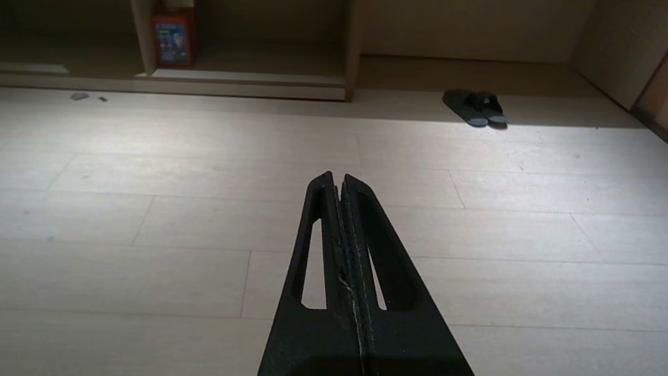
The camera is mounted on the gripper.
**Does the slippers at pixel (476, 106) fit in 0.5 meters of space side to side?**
Yep

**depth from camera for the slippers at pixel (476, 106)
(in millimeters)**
1605 millimeters

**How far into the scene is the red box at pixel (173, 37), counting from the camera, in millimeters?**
1576 millimeters

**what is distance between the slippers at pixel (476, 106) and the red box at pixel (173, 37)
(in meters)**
1.247 meters

